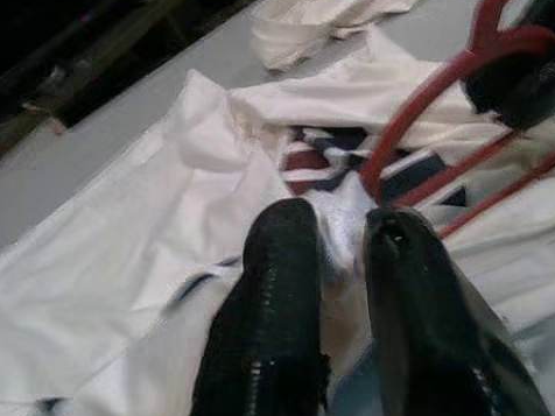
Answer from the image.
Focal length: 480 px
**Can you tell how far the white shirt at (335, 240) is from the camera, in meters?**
Around 0.097 meters.

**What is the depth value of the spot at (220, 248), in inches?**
Around 11.8 inches.

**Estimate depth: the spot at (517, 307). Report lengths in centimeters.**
Approximately 19.6 centimeters.

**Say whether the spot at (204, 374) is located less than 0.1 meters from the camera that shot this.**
Yes

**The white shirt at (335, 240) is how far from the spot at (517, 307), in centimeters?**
13.8 centimeters

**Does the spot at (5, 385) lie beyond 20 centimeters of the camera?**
Yes

